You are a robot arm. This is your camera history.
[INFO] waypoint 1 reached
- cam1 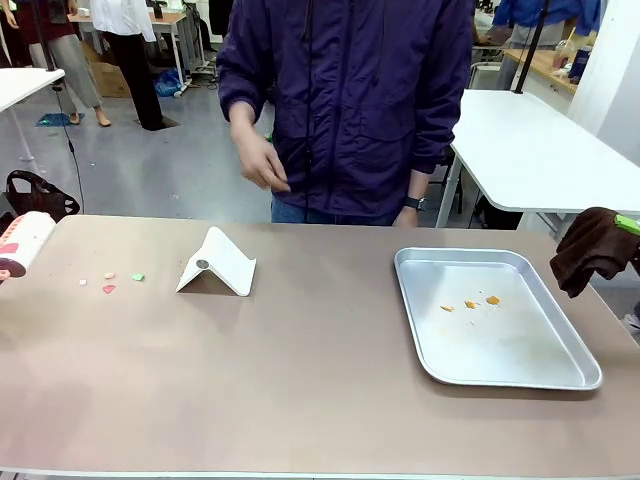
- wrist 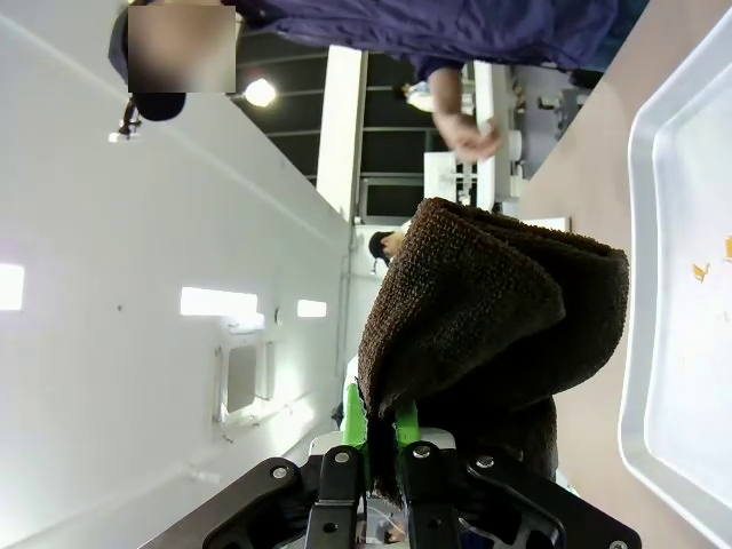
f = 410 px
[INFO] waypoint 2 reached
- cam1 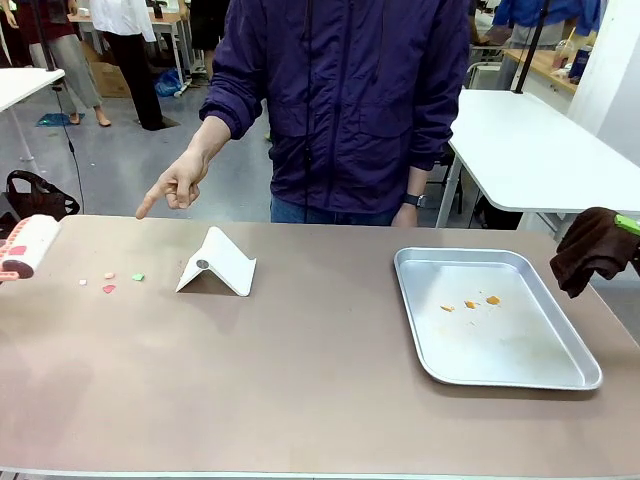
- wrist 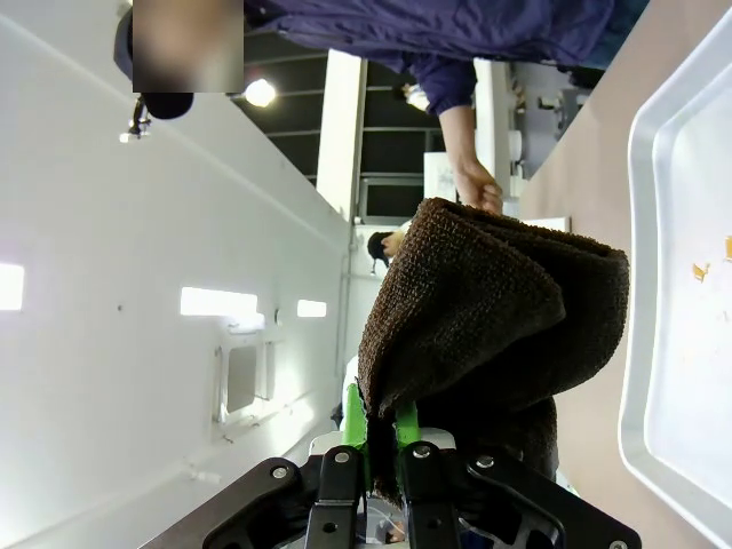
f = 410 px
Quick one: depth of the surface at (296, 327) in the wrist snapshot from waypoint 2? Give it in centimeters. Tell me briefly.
It's roughly 435.8 centimeters from the lens.
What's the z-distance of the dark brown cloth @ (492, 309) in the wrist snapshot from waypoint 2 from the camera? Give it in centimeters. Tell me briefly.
Maybe 10.6 centimeters.
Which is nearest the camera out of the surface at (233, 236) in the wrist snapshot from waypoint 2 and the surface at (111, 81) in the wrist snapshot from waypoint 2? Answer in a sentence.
The closer one is the surface at (111, 81) in the wrist snapshot from waypoint 2.
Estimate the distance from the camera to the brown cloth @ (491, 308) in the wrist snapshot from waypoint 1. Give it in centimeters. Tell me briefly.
Depth: 10.6 centimeters.
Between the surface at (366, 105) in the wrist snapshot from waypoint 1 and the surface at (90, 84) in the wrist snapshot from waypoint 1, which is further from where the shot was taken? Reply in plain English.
The surface at (366, 105) in the wrist snapshot from waypoint 1, by depth.
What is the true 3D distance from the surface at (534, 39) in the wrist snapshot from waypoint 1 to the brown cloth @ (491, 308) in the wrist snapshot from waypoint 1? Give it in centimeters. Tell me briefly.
I get 57.9 centimeters.
